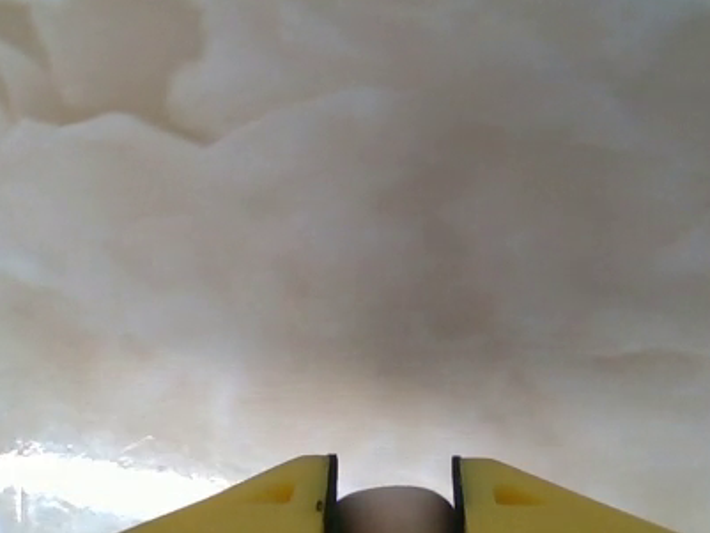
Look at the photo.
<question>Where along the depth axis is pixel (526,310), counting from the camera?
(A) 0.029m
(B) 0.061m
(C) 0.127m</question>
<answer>C</answer>
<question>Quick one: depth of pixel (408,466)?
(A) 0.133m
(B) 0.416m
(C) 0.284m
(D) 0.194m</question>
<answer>A</answer>
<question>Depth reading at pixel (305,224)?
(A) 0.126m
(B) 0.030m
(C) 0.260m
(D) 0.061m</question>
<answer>A</answer>
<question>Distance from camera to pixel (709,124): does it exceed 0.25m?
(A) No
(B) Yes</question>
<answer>A</answer>
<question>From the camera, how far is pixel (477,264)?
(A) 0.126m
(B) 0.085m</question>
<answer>A</answer>
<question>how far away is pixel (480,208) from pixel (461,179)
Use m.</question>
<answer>0.006m.</answer>
